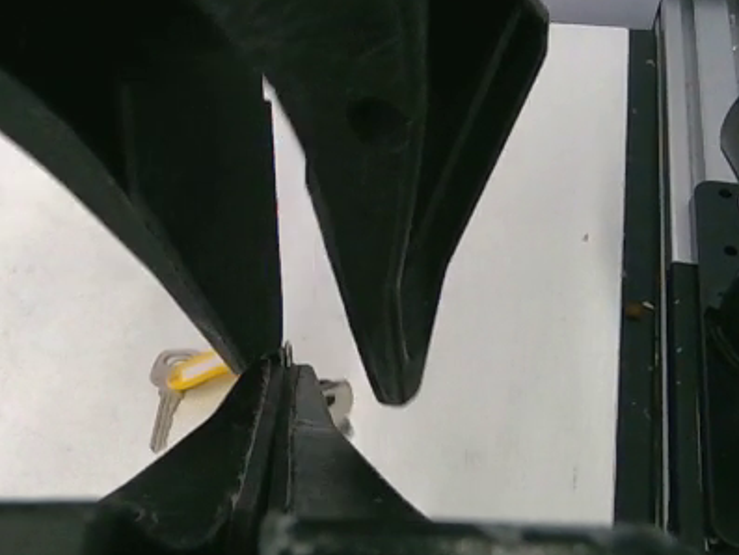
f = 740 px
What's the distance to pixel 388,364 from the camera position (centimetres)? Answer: 13.7 cm
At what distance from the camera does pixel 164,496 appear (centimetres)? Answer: 7.8 cm
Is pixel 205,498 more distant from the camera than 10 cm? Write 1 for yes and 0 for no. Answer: 0
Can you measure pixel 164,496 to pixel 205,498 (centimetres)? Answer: 0.5 cm
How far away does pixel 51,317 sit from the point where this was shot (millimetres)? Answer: 370 mm
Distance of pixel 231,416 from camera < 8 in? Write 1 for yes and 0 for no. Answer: 1
